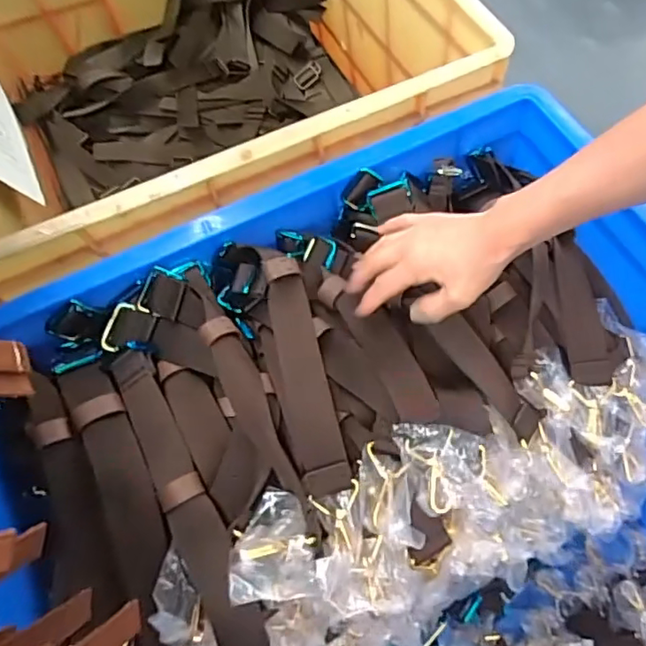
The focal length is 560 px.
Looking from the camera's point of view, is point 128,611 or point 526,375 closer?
point 128,611

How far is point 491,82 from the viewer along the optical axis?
0.62 m

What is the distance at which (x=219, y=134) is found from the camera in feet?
3.48

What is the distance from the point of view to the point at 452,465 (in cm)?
41.8

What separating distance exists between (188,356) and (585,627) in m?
0.61

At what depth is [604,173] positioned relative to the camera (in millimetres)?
348

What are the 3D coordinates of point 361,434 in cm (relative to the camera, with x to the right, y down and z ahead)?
(3.7, 9.2, 47.2)

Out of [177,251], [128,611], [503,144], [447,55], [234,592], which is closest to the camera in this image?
[128,611]

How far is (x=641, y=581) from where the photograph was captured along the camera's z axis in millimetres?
692

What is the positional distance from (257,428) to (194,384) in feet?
0.25

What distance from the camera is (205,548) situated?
17.97 inches

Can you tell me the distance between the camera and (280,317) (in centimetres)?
50.8

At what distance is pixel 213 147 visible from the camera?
1.07m

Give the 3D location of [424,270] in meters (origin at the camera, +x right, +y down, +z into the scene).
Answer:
(0.080, -0.041, 0.416)

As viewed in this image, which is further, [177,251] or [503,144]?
[503,144]

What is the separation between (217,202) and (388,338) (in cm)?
25.2

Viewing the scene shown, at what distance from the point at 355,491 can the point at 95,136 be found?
37.67 inches

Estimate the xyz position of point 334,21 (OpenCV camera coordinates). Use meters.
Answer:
(0.030, -0.565, 1.025)

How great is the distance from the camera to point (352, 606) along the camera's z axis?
0.43 metres

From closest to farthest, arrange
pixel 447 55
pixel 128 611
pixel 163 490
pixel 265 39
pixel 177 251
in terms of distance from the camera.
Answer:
pixel 128 611, pixel 163 490, pixel 177 251, pixel 447 55, pixel 265 39

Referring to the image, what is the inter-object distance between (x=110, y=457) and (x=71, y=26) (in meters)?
1.07

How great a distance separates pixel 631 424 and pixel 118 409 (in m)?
0.45

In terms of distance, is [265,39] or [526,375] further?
[265,39]
